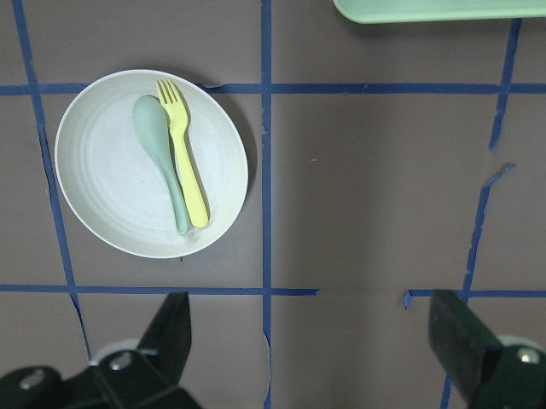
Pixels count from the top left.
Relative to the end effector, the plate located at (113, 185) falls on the left.
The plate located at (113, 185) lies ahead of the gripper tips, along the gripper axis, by 282mm.
